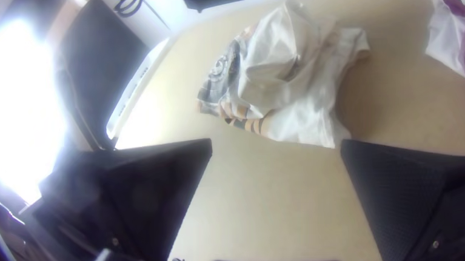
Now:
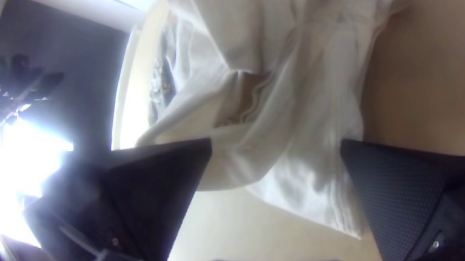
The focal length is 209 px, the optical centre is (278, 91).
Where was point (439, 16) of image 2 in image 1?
[381, 61]
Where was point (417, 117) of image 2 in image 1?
[363, 101]
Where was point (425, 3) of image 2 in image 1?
[375, 56]
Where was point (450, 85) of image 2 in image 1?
[381, 88]
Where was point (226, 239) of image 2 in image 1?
[234, 181]
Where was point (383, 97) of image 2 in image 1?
[348, 92]
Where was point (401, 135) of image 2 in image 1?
[355, 108]
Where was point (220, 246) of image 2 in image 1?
[226, 190]
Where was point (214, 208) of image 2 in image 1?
[231, 159]
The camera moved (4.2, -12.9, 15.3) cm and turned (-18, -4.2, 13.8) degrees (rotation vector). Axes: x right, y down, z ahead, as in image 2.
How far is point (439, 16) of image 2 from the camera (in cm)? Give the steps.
Match in image 1: (381, 61)
Lens distortion: too large to triangulate
Estimated depth ≈ 12.0 cm
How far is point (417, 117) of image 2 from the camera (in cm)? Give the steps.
Match in image 1: (363, 101)
Lens distortion: too large to triangulate
Estimated depth ≈ 12.3 cm
